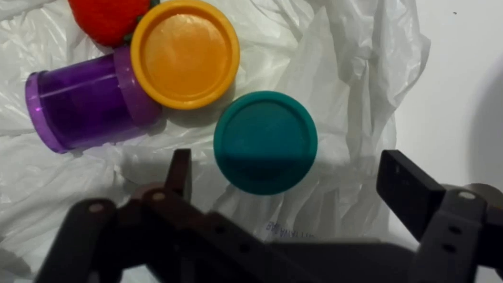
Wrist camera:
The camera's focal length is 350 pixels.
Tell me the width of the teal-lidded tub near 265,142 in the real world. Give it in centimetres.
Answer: roughly 5.2 centimetres
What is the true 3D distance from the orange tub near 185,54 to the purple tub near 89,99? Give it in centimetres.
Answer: roughly 5.5 centimetres
